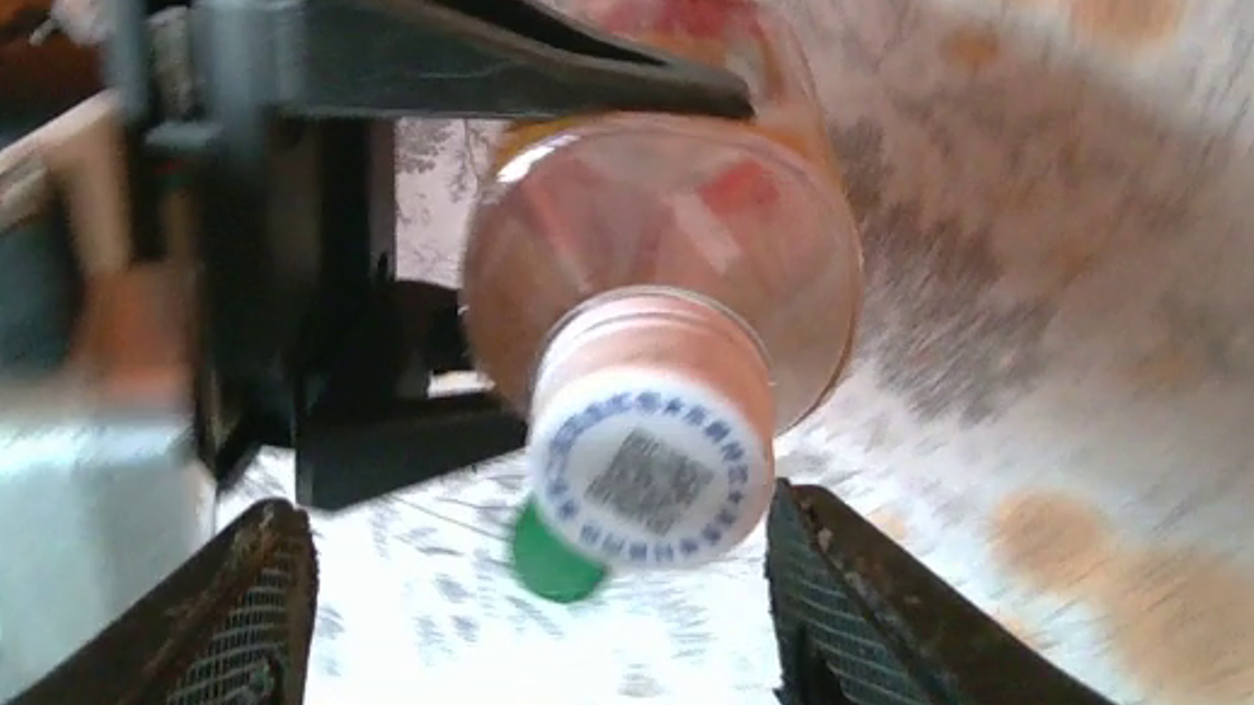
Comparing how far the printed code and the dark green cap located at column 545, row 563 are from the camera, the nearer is the printed code.
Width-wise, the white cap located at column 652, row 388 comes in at 3.1 centimeters.
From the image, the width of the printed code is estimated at 1.2 centimeters.
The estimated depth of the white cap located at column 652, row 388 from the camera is 11.7 centimeters.
